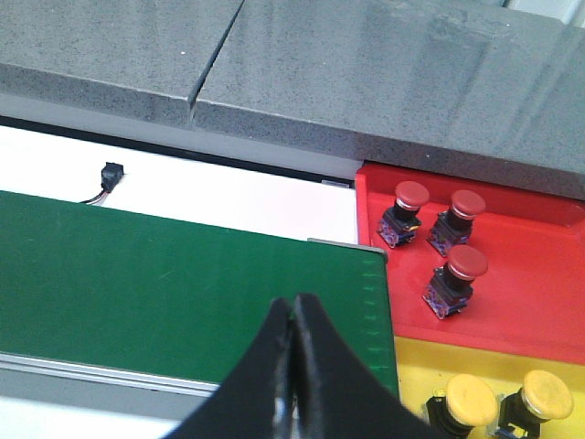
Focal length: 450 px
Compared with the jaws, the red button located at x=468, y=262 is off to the right.
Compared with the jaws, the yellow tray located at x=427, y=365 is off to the right.
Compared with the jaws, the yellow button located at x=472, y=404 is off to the right.
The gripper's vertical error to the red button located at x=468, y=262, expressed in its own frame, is 127 millimeters down.
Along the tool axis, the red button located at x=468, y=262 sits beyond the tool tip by 286 millimeters.
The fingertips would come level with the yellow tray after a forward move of 249 millimeters.
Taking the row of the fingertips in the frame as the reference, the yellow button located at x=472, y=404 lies below it.
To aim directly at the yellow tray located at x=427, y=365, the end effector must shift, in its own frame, down.
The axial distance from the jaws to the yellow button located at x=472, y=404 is 160 millimeters.
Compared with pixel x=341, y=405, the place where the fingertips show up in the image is higher.
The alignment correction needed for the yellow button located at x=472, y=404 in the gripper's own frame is 127 millimeters to the right and 176 millimeters down.
